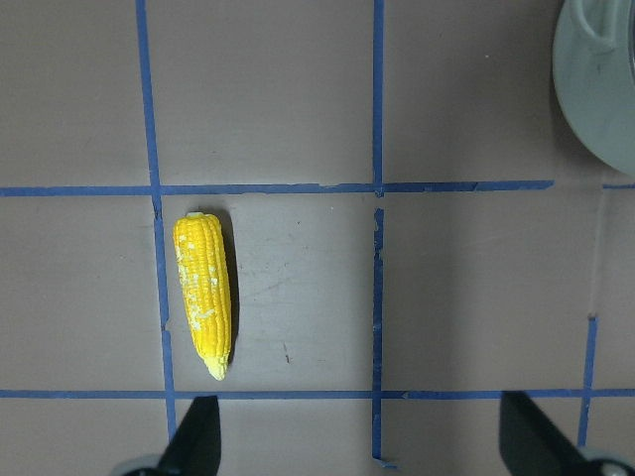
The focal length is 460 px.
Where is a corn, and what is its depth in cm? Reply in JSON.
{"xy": [199, 248], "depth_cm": 45.7}
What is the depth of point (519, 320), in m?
0.511
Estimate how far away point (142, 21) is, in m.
0.461
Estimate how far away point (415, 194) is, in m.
0.488
